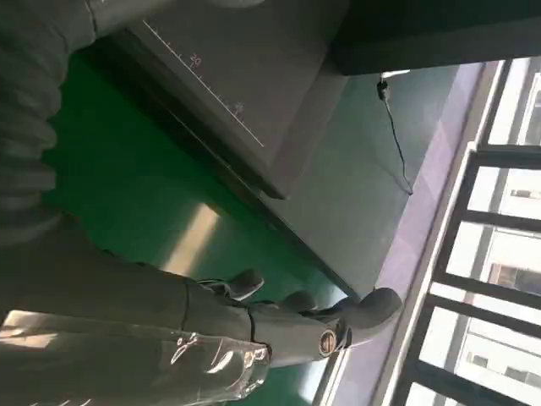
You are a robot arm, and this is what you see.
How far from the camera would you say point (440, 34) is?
25.3 cm
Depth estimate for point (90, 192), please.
27.8 cm
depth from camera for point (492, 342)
183.1 cm
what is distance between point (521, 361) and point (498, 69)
161.7 cm
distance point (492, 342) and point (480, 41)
208.4 cm
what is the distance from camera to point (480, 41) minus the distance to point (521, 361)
-149.5 cm
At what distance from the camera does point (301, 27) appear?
29.2 cm
